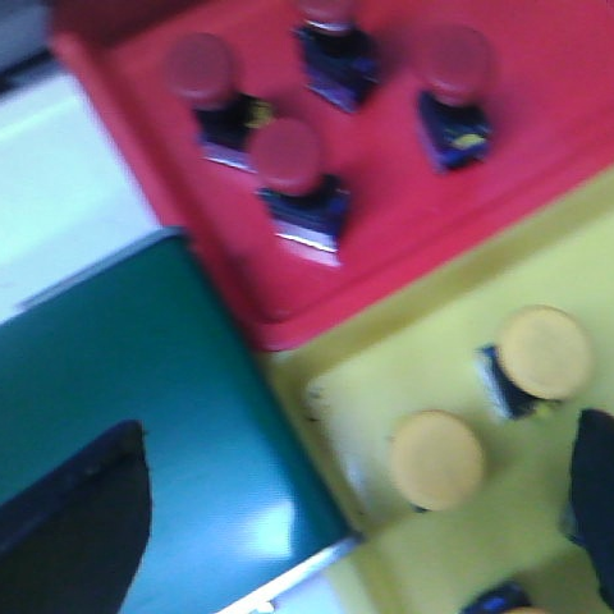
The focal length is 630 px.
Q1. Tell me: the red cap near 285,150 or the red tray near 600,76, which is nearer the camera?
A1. the red cap

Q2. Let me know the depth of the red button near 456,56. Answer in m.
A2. ~0.295 meters

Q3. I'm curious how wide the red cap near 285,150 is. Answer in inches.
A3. ~1.3 inches

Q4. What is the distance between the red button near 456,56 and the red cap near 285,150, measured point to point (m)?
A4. ~0.091 meters

